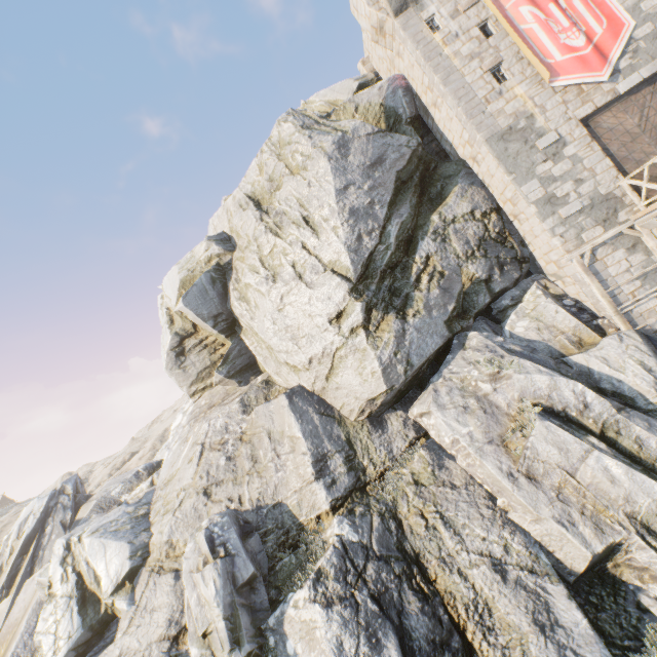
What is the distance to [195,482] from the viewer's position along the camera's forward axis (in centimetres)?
1397

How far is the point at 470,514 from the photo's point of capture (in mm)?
9922

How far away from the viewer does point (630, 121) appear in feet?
38.8

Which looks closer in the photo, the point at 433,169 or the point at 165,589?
the point at 165,589

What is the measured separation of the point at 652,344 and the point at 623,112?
8.40m

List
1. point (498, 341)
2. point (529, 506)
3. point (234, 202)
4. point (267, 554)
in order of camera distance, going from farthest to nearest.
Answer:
point (234, 202) → point (498, 341) → point (267, 554) → point (529, 506)

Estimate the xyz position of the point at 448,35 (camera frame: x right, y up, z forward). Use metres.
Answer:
(4.75, 11.64, 13.05)

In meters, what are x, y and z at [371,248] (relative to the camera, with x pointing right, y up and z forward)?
(1.66, 3.09, 12.77)

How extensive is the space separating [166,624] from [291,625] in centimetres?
463

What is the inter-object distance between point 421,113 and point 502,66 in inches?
156

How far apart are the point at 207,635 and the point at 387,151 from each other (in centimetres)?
1814

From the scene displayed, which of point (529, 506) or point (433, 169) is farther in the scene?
point (433, 169)

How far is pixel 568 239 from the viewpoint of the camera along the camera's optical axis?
11859 millimetres

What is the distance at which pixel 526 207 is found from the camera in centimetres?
1244

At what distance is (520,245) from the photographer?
542 inches

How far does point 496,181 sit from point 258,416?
14.1 meters

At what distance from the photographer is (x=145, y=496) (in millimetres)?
16312

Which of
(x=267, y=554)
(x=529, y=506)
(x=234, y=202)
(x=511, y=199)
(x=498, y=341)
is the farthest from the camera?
(x=234, y=202)

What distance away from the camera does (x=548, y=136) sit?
1207 centimetres

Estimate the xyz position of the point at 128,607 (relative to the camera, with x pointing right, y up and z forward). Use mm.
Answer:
(-6942, -9691, 11422)

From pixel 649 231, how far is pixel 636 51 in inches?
259

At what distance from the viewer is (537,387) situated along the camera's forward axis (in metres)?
10.4

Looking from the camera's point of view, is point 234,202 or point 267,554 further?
point 234,202
